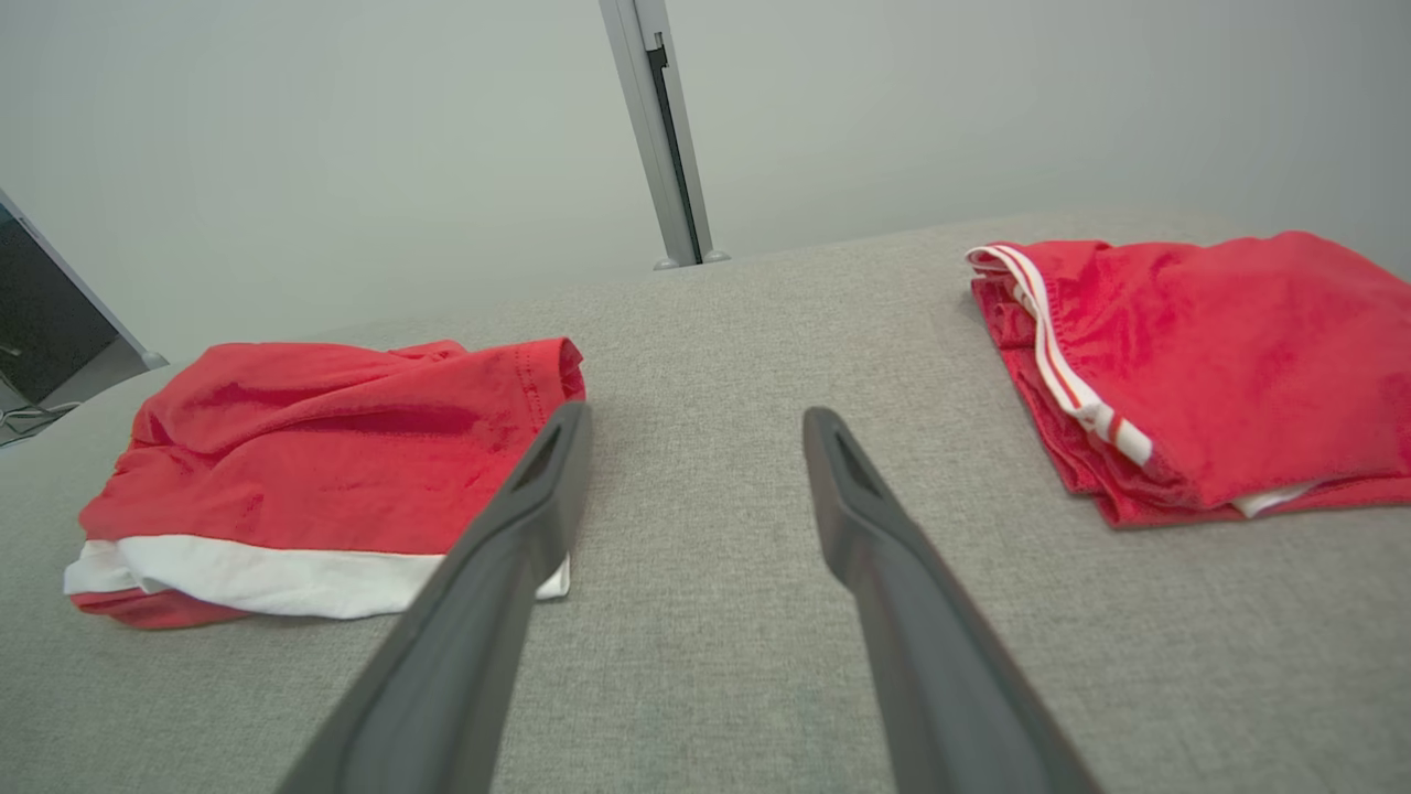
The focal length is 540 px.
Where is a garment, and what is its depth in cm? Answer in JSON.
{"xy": [321, 455], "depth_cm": 22.9}
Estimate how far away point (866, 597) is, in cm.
7.3
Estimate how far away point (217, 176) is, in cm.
70.9
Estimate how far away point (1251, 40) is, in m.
0.517
